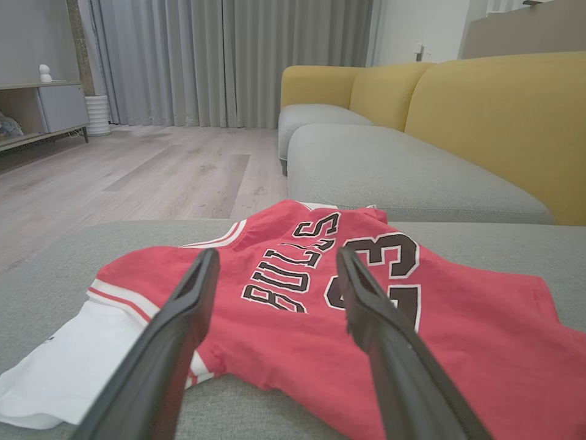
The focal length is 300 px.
**Question:** Give the depth of point (x=544, y=49) relative to the camera. Roughly is fine. Tell me briefly.
**Answer:** Looks like 4 ft.

**Question:** Give the depth of point (x=131, y=88) relative to the camera. Roughly is fine. Tell me briefly.
**Answer:** Looks like 11 ft.

**Question:** Give the depth of point (x=394, y=24) relative to the camera. Roughly is fine. Tell me briefly.
**Answer:** Looks like 9 ft.

**Question:** Give the depth of point (x=161, y=36) relative to the camera. Roughly is fine. Tell me briefly.
**Answer:** Looks like 10 ft.

**Question:** Give the depth of point (x=90, y=216) relative to the camera. Roughly is fine. Tell me briefly.
**Answer:** Looks like 4 ft.

**Question:** Give the depth of point (x=481, y=76) relative to the camera. Roughly is fine. Tell me briefly.
**Answer:** Looks like 4 ft.

